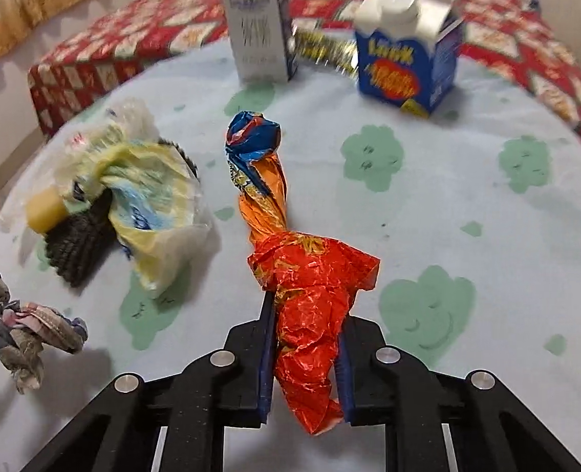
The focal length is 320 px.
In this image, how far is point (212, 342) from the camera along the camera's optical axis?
0.15 m

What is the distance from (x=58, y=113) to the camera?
874mm

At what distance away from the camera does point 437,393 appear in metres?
0.06

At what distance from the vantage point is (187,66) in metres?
0.32

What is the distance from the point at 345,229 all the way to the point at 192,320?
98 millimetres

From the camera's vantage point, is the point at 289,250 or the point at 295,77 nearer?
the point at 289,250

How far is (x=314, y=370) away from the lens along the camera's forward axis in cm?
8.5

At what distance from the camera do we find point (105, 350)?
15.0 cm

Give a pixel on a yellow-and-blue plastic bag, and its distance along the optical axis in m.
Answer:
[150,201], 0.159 m

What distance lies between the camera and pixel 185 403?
0.206ft

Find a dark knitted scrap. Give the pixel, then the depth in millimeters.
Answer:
(79, 242), 172 millimeters

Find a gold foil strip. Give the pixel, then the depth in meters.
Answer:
[322,47], 0.285 meters

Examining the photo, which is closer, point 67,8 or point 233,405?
point 233,405

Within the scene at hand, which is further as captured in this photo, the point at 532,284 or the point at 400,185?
the point at 400,185

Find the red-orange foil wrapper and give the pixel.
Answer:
(311, 319)

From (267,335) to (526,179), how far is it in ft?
0.66

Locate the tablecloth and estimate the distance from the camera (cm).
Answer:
(534,252), 14.4 cm

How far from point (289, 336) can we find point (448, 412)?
0.165ft

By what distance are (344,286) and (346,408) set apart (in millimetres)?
45

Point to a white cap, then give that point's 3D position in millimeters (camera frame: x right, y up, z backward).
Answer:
(399, 2), at (76, 162, -167)

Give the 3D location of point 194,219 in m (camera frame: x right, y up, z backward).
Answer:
(-0.053, 0.009, -0.169)

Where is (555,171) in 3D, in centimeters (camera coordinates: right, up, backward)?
(19.7, 4.5, -17.0)

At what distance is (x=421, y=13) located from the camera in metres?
0.17
